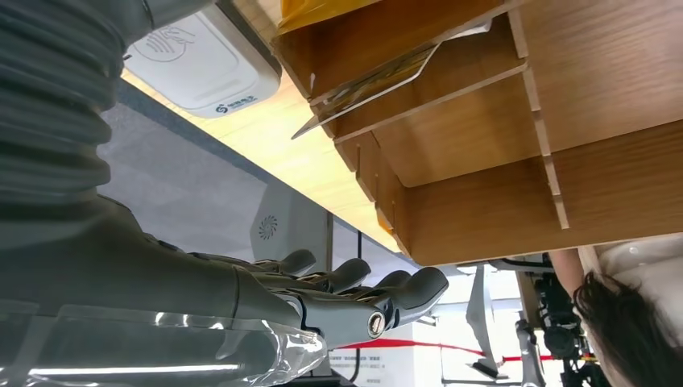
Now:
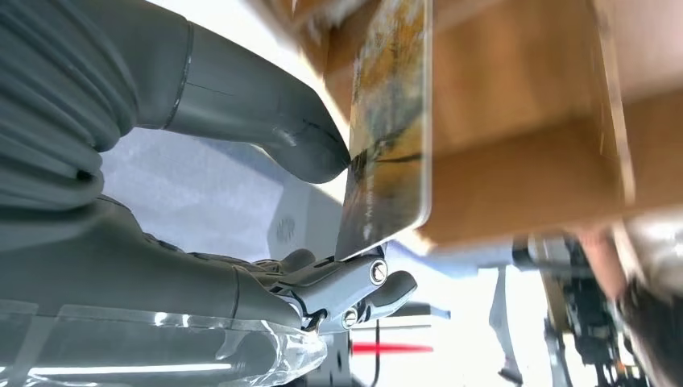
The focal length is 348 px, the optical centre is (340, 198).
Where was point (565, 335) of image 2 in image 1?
[536, 331]
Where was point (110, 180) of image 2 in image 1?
hidden
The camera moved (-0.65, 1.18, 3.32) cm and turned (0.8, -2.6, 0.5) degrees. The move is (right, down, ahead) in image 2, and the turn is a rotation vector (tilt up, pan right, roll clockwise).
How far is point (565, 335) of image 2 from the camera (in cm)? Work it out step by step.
Same point in image 1: (536, 331)
Lens distortion: small
Corrected for the turn = (536, 331) rotated by (-0.8, 2.6, -0.5) degrees = (560, 339)
Parallax in x = 560 - 565 = -5 px, too small to triangulate
Estimated depth: about 173.3 cm
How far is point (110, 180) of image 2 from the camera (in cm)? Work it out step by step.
Same point in image 1: hidden, so can't triangulate
Estimated depth: about 196.9 cm
